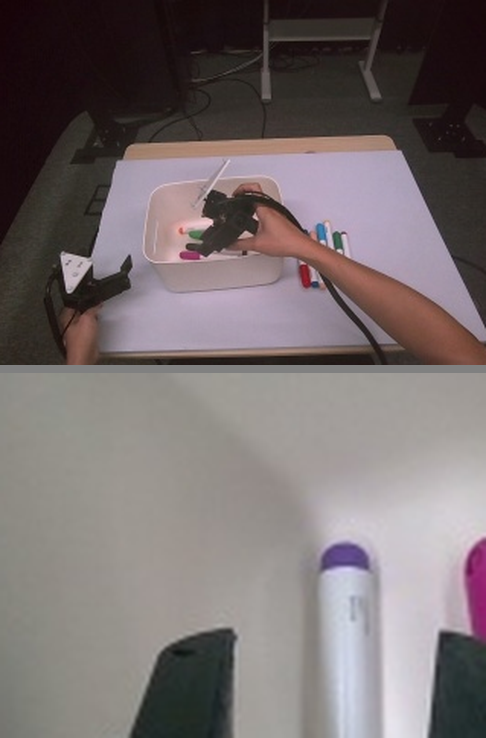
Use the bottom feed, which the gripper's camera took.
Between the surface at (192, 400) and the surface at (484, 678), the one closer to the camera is the surface at (484, 678).
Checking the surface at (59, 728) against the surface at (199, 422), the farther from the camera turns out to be the surface at (199, 422).
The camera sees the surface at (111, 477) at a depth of 0.158m.
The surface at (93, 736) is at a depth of 0.100m.
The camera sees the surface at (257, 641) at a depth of 0.215m.
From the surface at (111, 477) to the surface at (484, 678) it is 0.092m.
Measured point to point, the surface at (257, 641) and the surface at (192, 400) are 0.067m apart.
